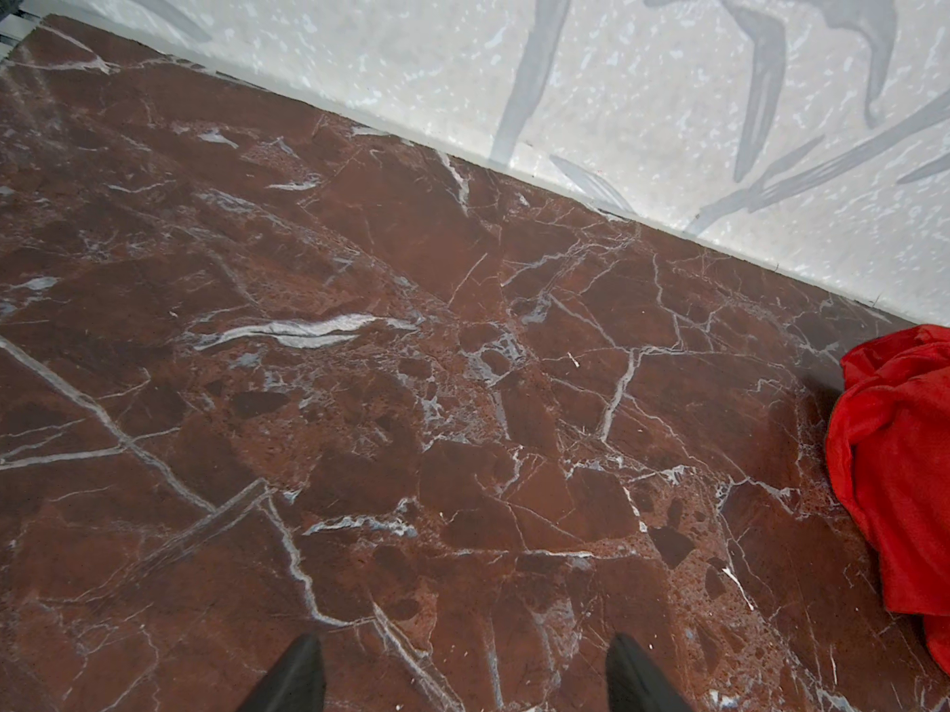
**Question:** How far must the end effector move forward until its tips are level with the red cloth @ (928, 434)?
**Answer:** Approx. 18.8 cm

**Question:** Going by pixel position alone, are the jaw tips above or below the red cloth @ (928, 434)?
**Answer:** Below

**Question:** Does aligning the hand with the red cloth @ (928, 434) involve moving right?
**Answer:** Yep

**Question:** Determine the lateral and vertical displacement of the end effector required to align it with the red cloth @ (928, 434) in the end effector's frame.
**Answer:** 29.7 cm right / 6.0 cm down

